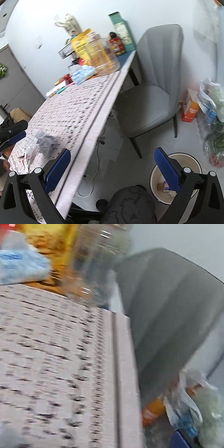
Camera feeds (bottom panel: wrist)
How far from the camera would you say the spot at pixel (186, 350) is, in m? 0.637
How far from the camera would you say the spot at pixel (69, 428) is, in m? 0.240
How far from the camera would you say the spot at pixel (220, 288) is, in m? 0.673
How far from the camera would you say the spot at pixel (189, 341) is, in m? 0.642
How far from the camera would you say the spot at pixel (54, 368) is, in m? 0.309
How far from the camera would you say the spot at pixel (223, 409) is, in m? 0.916
